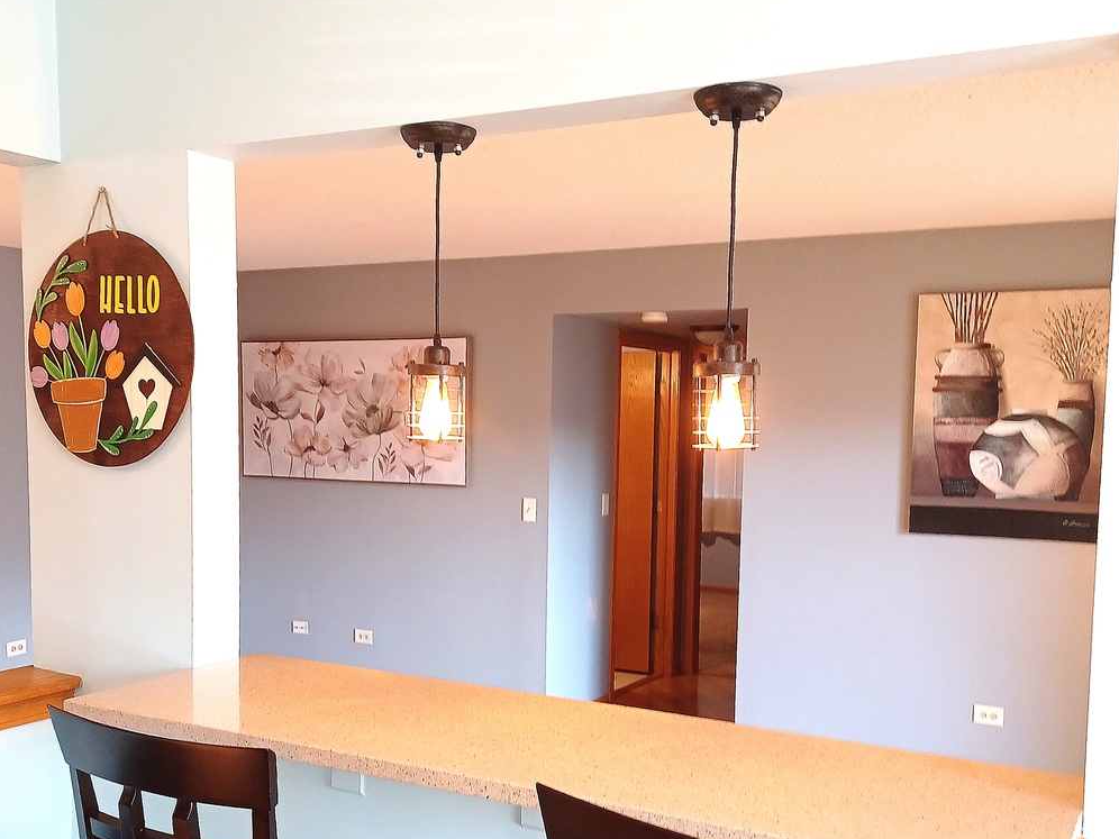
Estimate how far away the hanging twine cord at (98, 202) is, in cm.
225.9
